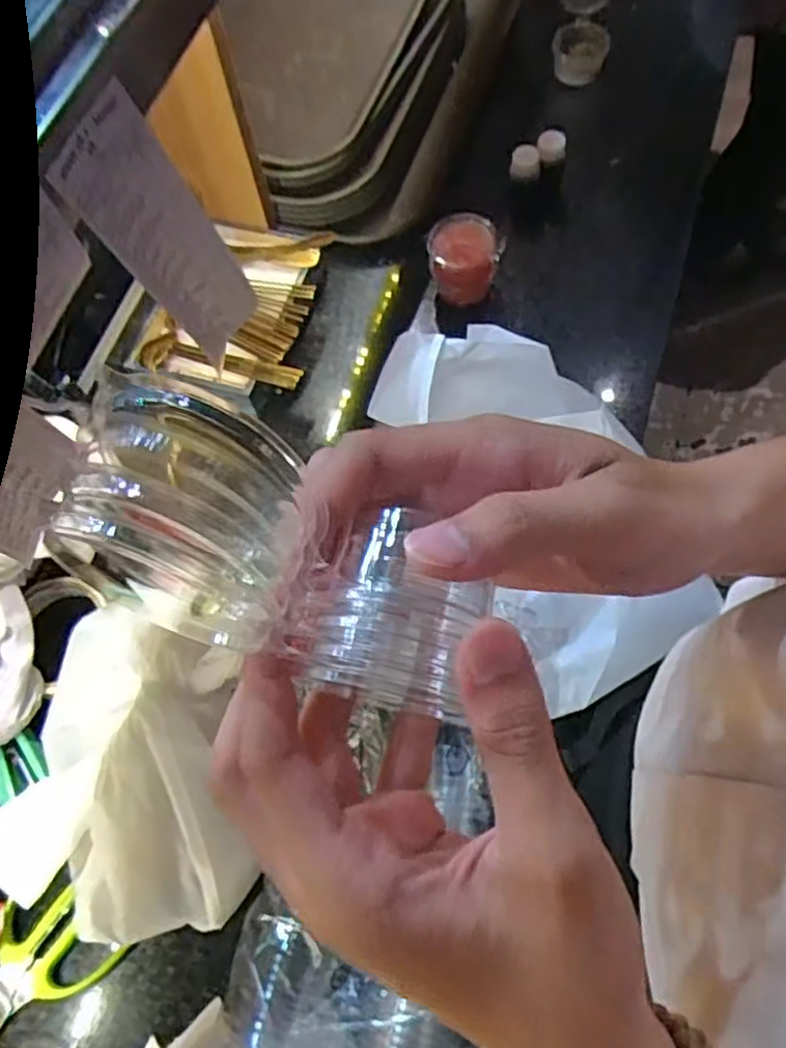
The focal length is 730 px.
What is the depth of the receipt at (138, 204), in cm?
44.6
